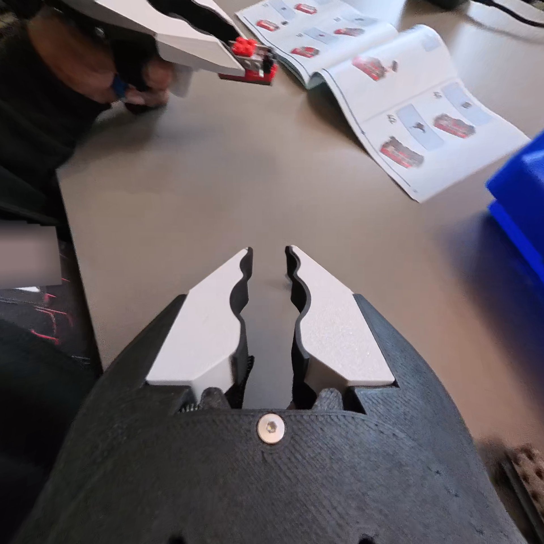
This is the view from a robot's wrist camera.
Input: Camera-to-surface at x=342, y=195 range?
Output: Around 0.21 meters.
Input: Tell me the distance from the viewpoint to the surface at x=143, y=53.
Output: Its depth is about 0.18 meters.
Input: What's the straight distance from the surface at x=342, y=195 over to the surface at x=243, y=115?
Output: About 0.15 meters, straight-line.
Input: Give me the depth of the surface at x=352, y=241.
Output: It's 0.19 meters away.
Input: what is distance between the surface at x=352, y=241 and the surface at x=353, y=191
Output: About 0.05 meters apart.
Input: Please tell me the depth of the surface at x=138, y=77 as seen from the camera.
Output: I'd say 0.19 meters.
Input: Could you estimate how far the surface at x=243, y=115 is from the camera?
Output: It's about 0.26 meters away.
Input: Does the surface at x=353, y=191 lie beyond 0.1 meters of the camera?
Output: Yes.
